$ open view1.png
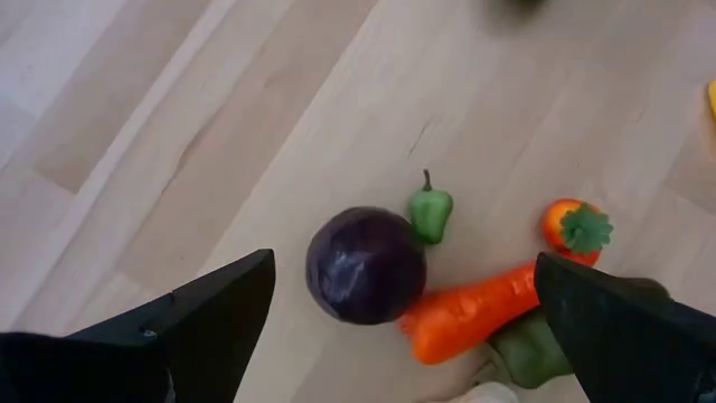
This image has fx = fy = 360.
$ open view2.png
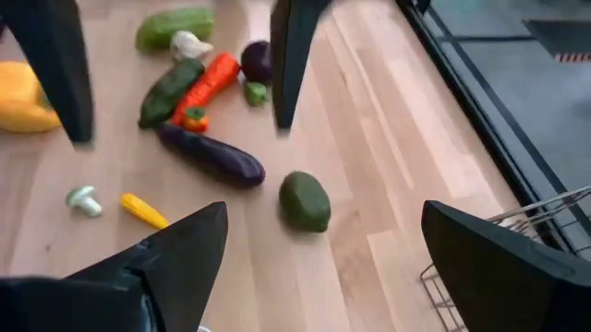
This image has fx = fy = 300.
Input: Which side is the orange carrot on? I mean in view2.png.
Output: Left.
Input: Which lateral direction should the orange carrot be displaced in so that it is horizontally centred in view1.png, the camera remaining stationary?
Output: Left.
